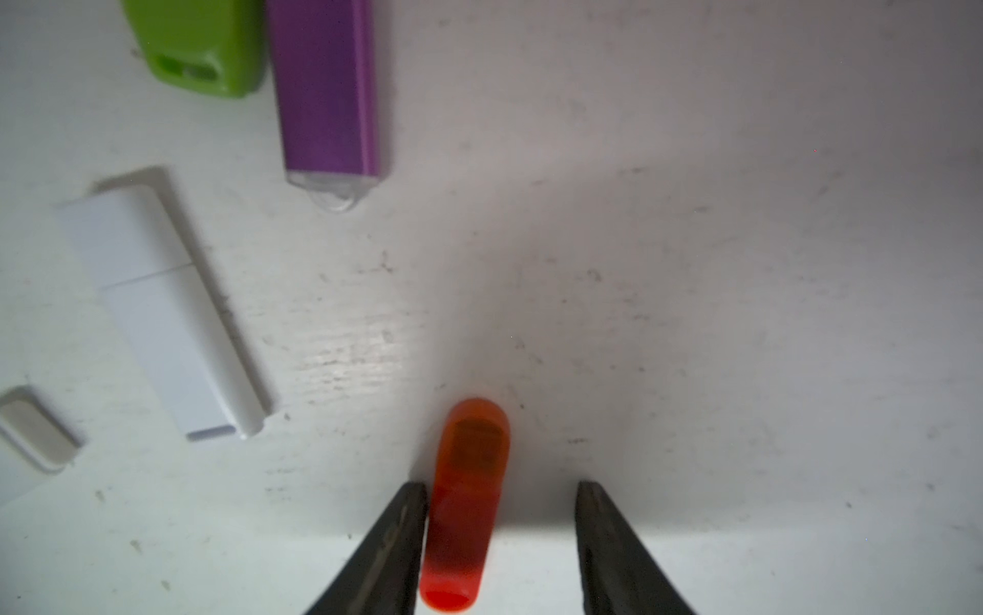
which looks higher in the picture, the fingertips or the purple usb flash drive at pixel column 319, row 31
the purple usb flash drive at pixel column 319, row 31
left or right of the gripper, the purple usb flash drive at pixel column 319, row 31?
left
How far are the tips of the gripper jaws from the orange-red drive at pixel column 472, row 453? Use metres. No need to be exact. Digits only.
0.02
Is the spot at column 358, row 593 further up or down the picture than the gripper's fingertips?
down
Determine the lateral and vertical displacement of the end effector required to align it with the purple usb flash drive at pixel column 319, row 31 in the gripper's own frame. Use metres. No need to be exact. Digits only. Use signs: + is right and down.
-0.03, -0.10
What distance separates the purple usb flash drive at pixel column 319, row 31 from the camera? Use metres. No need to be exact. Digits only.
0.06
